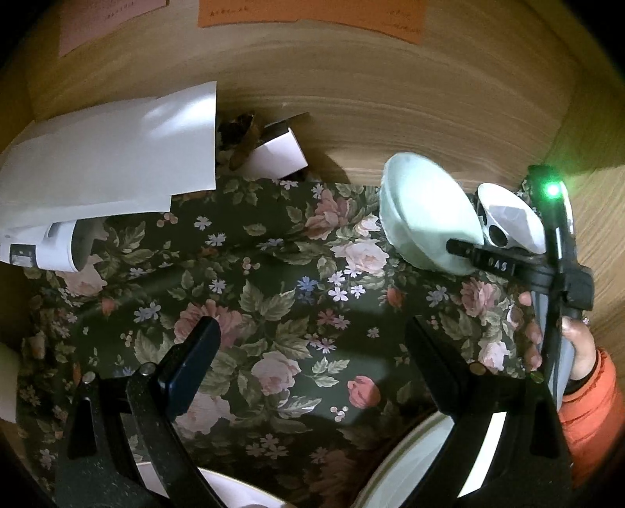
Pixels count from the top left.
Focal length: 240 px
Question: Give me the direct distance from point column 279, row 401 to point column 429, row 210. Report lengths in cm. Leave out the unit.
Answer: 25.4

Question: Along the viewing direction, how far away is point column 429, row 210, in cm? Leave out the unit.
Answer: 26.0

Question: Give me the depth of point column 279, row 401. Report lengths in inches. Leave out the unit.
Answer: 5.9

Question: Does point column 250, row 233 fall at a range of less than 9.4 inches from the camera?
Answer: yes

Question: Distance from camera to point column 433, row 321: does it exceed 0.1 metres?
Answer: yes

